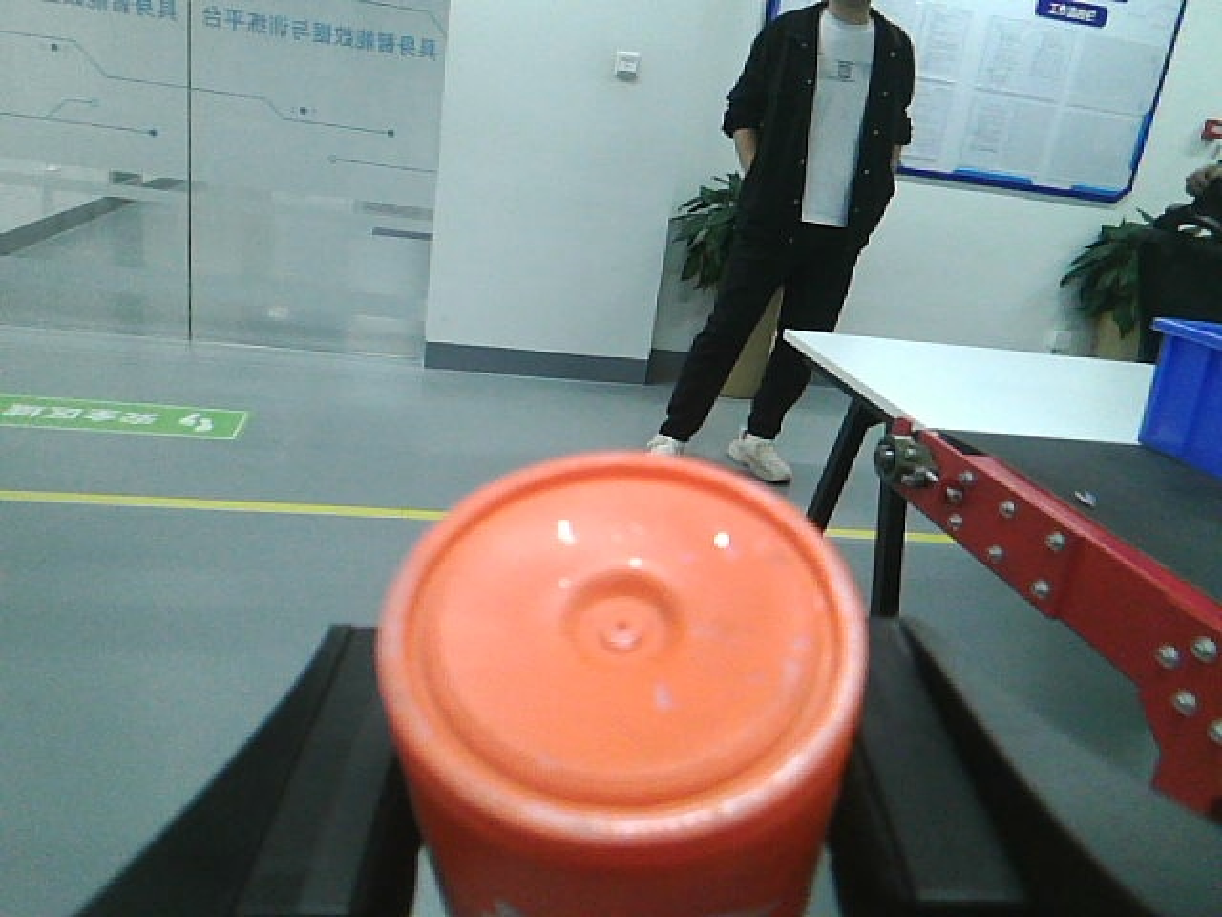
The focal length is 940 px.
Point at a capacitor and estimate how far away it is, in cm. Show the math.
Location: (621, 660)
Opposite edges: (379, 684), (863, 684)
Apparent size = 863 - 379 = 484 px
Actual size ≈ 4.3 cm
Distance = focal length · actual size / apparent size = 940 · 4.3 / 484 = 8.4 cm
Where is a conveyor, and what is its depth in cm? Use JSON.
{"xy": [1108, 488], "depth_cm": 96.5}
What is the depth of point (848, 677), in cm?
8.3
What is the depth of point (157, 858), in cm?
7.4
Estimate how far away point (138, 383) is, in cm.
342.0
